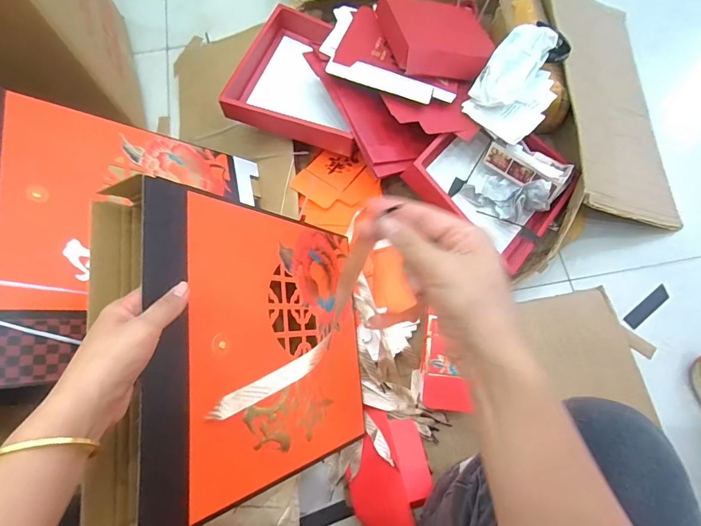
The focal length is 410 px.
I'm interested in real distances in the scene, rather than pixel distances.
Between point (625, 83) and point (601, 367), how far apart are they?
600mm

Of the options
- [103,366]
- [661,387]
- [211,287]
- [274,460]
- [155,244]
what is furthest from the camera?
[661,387]

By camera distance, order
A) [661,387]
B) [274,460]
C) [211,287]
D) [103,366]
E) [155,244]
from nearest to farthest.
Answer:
1. [103,366]
2. [155,244]
3. [211,287]
4. [274,460]
5. [661,387]

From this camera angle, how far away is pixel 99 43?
830mm

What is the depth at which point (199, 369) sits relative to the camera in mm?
433

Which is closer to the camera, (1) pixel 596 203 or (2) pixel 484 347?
(2) pixel 484 347

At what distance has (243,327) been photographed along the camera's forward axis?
495 mm

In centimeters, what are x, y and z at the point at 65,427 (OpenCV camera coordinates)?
(-20.6, 11.9, 29.7)

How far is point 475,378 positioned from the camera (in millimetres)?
286

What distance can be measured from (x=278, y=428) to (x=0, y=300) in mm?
375

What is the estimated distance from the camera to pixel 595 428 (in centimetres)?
31.2

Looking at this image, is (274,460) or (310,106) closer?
(274,460)

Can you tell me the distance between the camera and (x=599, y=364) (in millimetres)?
734

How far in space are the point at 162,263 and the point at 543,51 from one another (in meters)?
0.767

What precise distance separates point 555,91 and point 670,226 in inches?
14.25

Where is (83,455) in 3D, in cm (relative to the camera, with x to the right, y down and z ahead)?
(-20.2, 14.5, 31.0)

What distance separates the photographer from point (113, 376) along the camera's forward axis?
0.323 meters

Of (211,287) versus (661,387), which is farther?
(661,387)

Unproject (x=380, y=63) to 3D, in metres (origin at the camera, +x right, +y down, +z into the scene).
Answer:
(0.061, -0.407, 0.834)

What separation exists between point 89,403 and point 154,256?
0.147 metres

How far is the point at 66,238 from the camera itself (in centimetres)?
58.4

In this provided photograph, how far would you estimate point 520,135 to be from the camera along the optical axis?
0.796m

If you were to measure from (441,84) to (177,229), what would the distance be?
25.27 inches
